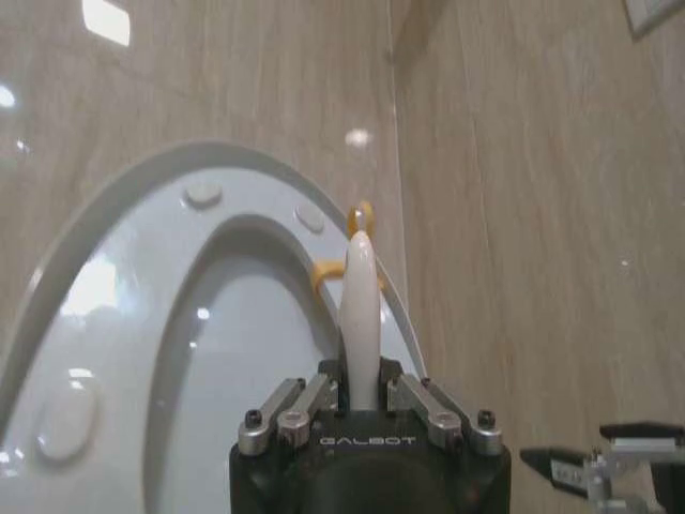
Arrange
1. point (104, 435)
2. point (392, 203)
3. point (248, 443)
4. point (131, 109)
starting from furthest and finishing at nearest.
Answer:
point (392, 203), point (131, 109), point (104, 435), point (248, 443)

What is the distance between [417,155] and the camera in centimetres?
101.4

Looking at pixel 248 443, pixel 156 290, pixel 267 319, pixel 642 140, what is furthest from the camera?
pixel 642 140

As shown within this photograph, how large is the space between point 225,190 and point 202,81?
45.1cm

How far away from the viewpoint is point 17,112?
57.8 cm

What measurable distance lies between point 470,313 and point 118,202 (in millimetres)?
691

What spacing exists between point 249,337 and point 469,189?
625 mm

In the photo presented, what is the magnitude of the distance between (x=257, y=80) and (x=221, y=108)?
121 mm

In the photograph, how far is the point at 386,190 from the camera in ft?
3.151

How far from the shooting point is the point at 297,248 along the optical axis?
443mm

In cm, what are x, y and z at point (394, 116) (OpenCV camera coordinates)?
(15.7, -33.1, 108.3)

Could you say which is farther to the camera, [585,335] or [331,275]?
[585,335]

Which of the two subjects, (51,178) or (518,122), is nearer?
(51,178)

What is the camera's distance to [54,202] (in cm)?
57.3

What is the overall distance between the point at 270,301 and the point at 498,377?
1.707 feet

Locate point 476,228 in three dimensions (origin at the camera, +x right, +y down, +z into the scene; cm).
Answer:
(30.5, -5.1, 79.7)

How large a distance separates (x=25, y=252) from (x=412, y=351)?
594mm

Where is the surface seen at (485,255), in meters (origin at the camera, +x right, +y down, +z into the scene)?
(0.314, -0.004, 0.769)

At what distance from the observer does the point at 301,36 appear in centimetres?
96.5

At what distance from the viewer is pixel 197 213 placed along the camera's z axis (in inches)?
15.15

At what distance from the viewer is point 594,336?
0.558 m

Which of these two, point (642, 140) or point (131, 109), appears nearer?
point (642, 140)

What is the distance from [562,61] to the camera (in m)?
0.651
